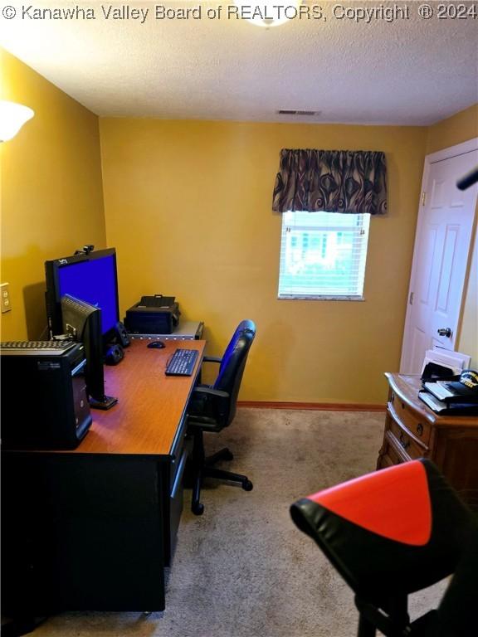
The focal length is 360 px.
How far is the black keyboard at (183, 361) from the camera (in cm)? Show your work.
Edge pixels: (165, 374), (198, 351)
Actual span ≈ 24.1 cm
Span in the image = √((198 − 165)² + (374 − 351)²) = 40 px
Depth = focal length × actual span / span in the image = 360 × 24.1 / 40 = 216.9 cm
